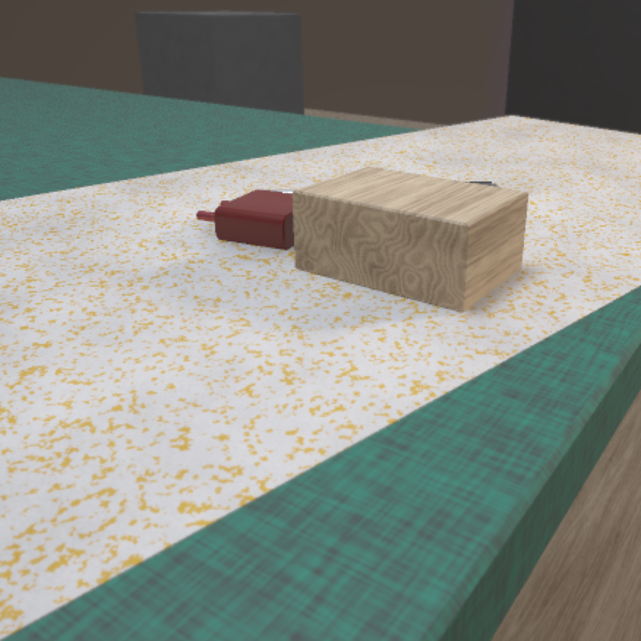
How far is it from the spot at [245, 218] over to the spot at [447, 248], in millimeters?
103
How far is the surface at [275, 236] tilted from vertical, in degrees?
1
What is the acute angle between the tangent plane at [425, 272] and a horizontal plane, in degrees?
90
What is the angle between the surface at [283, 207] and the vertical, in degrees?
89
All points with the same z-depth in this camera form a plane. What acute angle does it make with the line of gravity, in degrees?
25
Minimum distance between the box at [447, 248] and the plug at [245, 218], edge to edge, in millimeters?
17
